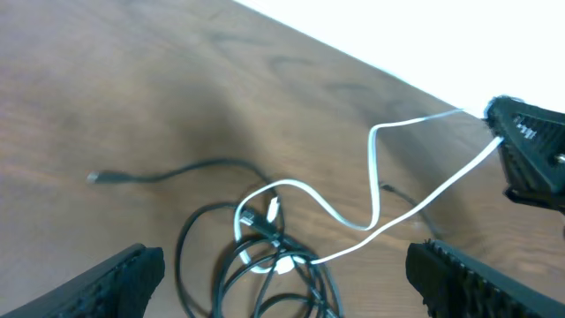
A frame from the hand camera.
1. If you measured from the camera, how much farther would the surface at [295, 223] be than the surface at [130, 132]?
49 millimetres
2. If you measured from the camera, how much farther would the surface at [194, 145] be than the surface at [33, 155]?
74 millimetres
3. If you measured from the camera, how much farther would the surface at [423, 35] be than the surface at [13, 74]?
229 millimetres
4. Where along the depth axis is the surface at [33, 204], counting from the camera?
235 millimetres
5. How far would I have to move to get from the surface at [423, 35] to the surface at [13, 74] in a straight line?
561 millimetres
